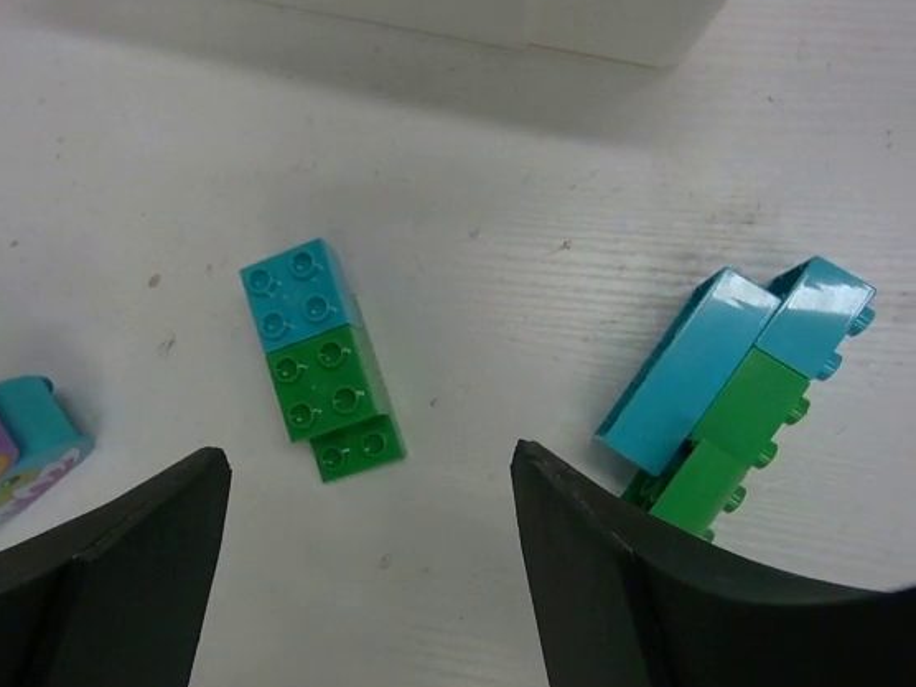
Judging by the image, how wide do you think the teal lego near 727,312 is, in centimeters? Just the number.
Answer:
2.2
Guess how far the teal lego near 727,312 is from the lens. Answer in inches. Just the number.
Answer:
7.5
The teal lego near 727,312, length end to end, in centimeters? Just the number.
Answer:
6.3
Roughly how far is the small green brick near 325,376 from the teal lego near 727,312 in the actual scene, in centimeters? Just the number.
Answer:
12.5
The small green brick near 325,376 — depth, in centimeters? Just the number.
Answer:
21.7
